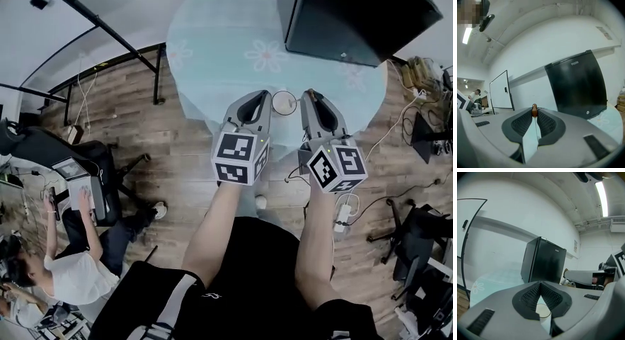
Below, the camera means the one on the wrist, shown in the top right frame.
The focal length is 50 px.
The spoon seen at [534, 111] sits 9.5 centimeters from the camera.
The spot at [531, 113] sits 9.5 centimeters from the camera.
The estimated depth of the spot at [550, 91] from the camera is 96.7 centimeters.
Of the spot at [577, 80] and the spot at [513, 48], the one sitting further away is the spot at [513, 48].
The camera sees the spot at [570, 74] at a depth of 30.1 centimeters.
